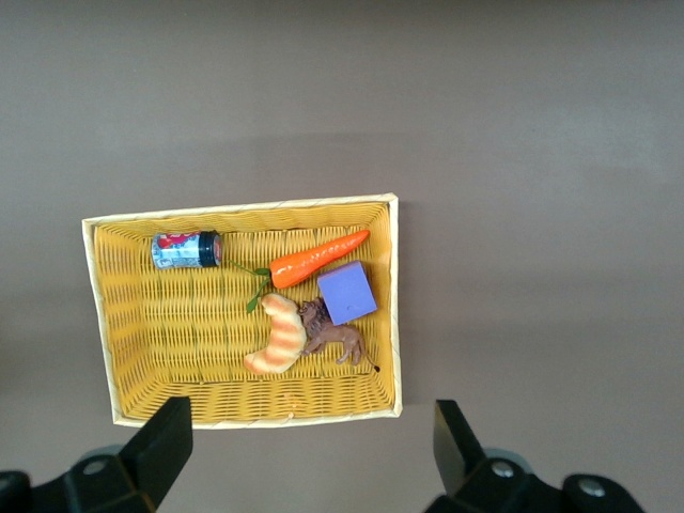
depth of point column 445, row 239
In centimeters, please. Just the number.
57.5
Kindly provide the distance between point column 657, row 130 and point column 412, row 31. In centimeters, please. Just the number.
35.9
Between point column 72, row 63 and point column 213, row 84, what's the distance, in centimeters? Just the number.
19.0
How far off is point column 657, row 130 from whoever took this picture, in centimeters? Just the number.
55.5
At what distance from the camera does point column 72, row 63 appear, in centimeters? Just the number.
54.5
